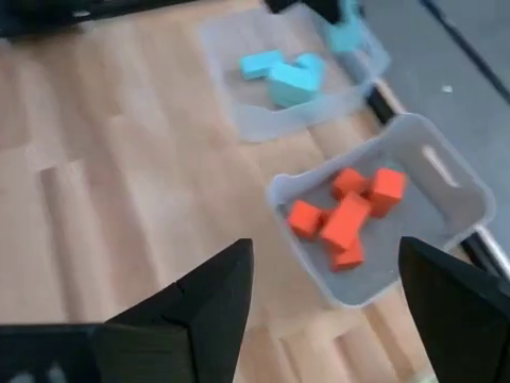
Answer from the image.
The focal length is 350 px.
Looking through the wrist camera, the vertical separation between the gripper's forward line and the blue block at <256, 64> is 54 millimetres up.
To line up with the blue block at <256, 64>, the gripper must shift left.
